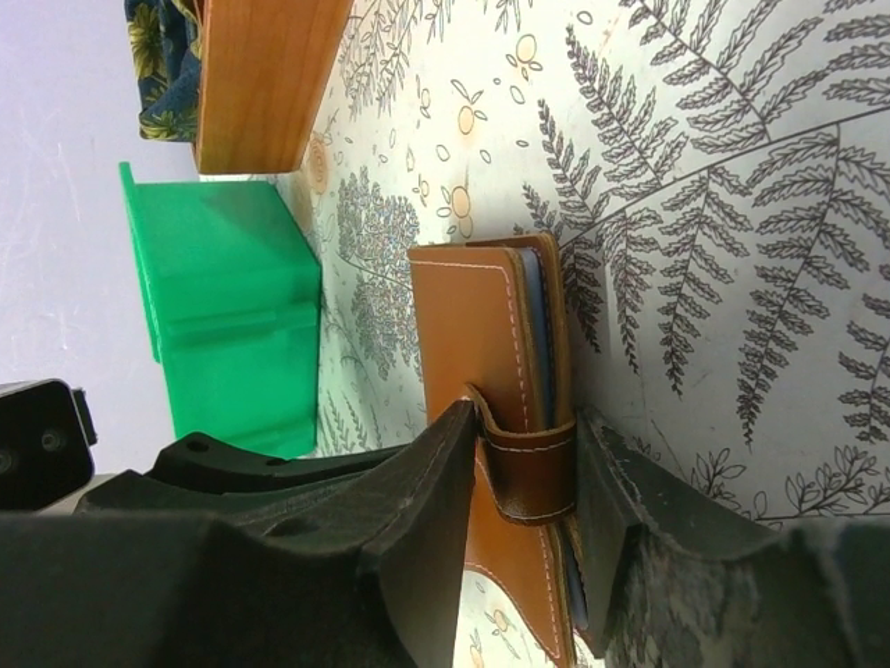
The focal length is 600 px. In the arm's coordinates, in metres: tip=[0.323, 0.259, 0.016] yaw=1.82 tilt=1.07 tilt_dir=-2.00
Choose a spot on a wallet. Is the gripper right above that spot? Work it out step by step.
Wallet: at (486, 284)
Spot straight below the gripper: (523, 414)
Error right in the picture ≈ -0.006 m
Error up in the picture ≈ 0.033 m
Picture right, in the arm's axes = (cos(yaw), sin(yaw)) = (cos(1.82), sin(1.82)) = (-0.247, 0.969)
Picture up, in the arm's axes = (-sin(yaw), cos(yaw)) = (-0.969, -0.247)
Move = error right * picture right + error up * picture up = -0.006 * (-0.247, 0.969) + 0.033 * (-0.969, -0.247) = (-0.030, -0.014) m
Goal = tip + move = (0.323, 0.259) + (-0.030, -0.014) = (0.293, 0.245) m
Length of the move = sqrt((-0.030)^2 + (-0.014)^2) = 0.033 m
Lined up (within 0.02 m)? 0.033 >= 0.02, so no
